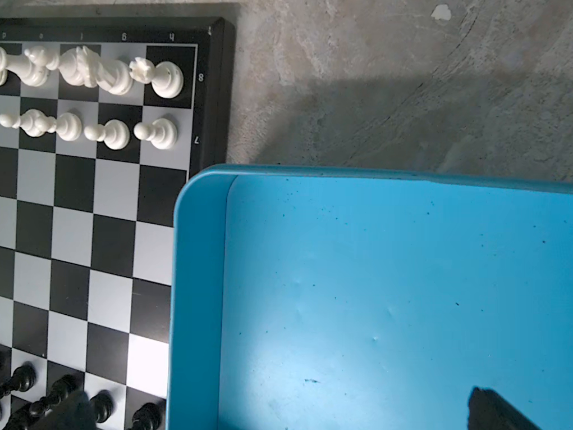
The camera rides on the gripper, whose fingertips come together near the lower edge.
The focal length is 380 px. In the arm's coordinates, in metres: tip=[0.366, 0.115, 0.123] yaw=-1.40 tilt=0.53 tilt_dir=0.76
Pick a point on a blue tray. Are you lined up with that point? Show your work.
Blue tray: at (396, 301)
Going straight down, the gripper lands at: (340, 289)
Error right in the image ≈ 0.029 m
Error up in the image ≈ -0.004 m
Image right, in the arm's axes = (cos(yaw), sin(yaw)) = (cos(-1.40), sin(-1.40)) = (0.170, -0.985)
Image up, in the arm's axes = (-sin(yaw), cos(yaw)) = (0.985, 0.170)
Move = error right × image right + error up × image up = 0.029 × (0.170, -0.985) + (-0.004) × (0.985, 0.170) = (0.001, -0.029) m
New position = tip + move = (0.366, 0.115) + (0.001, -0.029) = (0.367, 0.086) m
Distance to move = √(0.001² + (-0.029)²) = 0.029 m
Lined up (within 0.02 m)? 0.029 ≥ 0.02, so no
